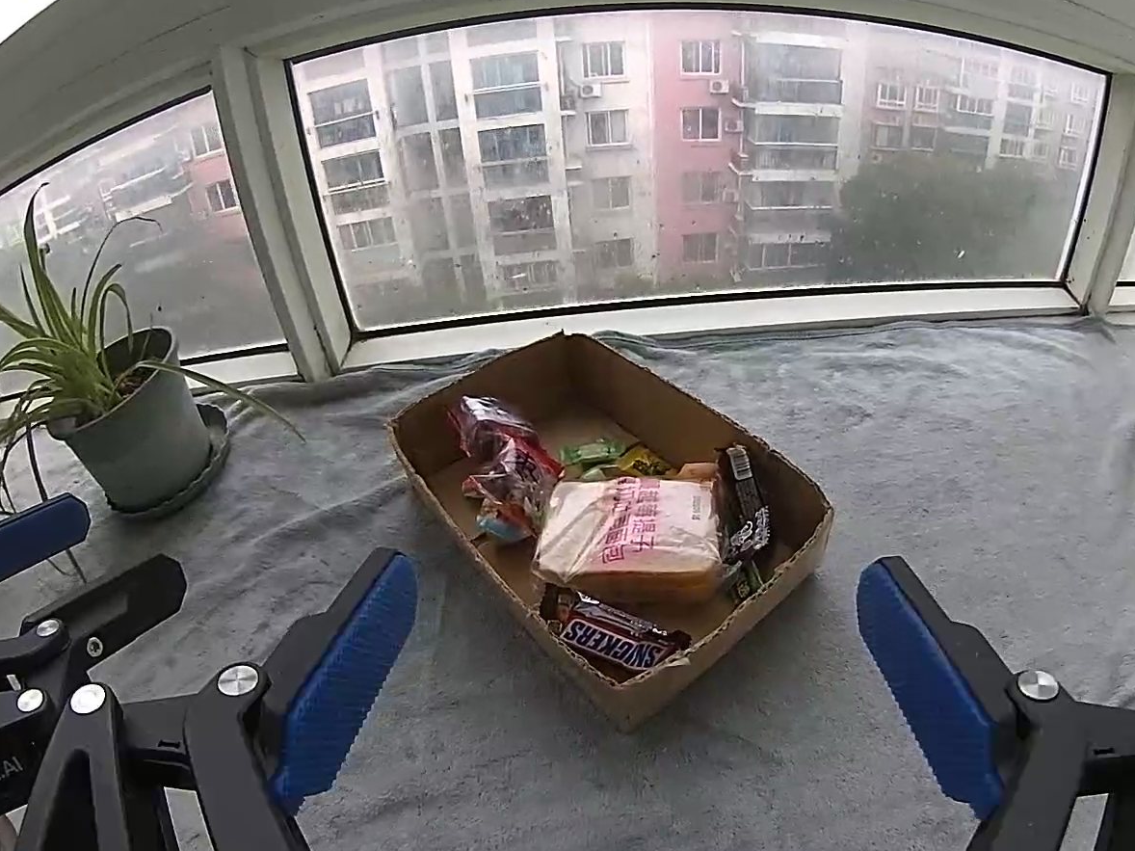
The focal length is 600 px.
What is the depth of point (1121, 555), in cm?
31.8
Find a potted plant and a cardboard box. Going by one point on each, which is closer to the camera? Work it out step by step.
Potted plant: pixel (134, 415), depth ≈ 34.0 cm
Cardboard box: pixel (578, 389), depth ≈ 48.2 cm
Depths: 34.0 < 48.2
Closer to the camera: potted plant
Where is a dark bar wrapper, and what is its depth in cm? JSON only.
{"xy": [593, 628], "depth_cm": 28.6}
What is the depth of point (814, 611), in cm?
32.5
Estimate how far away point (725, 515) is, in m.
0.341
